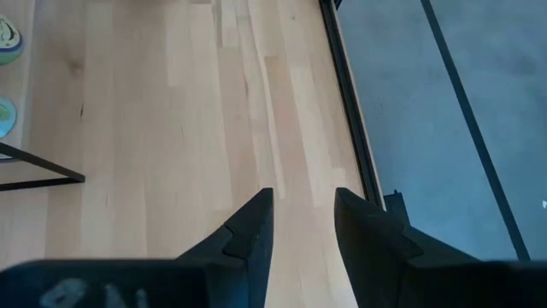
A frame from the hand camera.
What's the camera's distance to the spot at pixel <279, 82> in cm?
55.3 cm.
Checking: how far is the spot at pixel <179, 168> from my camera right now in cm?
47.4 cm.
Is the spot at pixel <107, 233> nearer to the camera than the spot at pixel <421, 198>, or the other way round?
The spot at pixel <107, 233>.
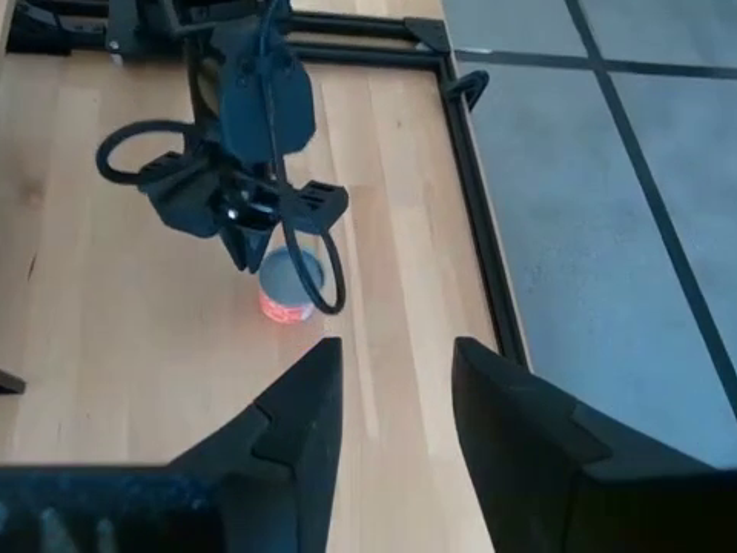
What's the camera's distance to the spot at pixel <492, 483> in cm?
8.3 cm.
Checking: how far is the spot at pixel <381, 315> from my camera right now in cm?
54.2 cm.
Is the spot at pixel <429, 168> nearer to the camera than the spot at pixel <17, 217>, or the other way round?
The spot at pixel <17, 217>.
